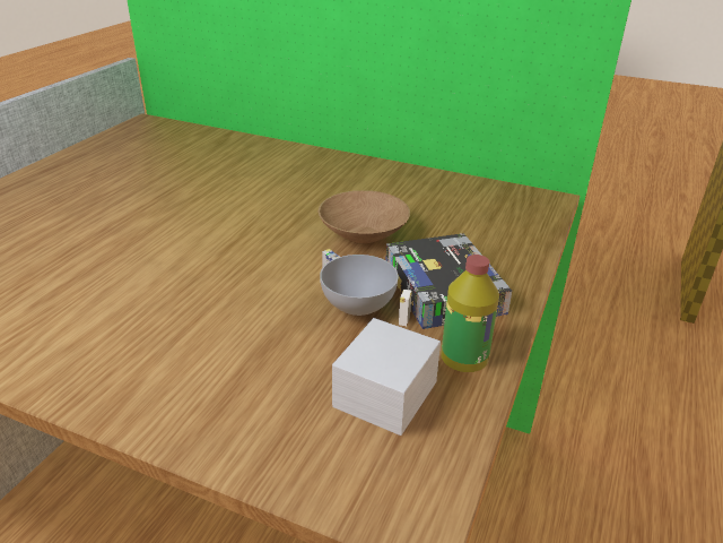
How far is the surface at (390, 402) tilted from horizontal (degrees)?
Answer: 90
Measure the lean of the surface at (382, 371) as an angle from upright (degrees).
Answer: 90
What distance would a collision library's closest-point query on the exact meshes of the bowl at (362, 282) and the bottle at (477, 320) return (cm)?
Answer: 10.0
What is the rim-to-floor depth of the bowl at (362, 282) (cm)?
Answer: 5.9
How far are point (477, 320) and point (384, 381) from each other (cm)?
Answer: 16.3
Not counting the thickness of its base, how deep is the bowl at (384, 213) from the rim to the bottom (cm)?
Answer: 5.2
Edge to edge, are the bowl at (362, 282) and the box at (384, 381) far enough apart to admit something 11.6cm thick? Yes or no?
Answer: No
